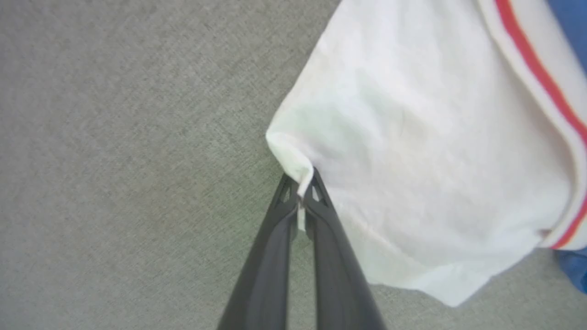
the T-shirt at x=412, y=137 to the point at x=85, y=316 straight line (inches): 10.2
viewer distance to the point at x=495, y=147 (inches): 3.8
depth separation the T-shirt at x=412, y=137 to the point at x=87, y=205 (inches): 1.0
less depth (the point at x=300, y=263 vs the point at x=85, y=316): point at x=300, y=263
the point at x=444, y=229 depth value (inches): 4.2
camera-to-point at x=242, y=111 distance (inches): 3.8
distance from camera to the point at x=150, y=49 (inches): 3.7
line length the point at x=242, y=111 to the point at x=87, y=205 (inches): 4.4
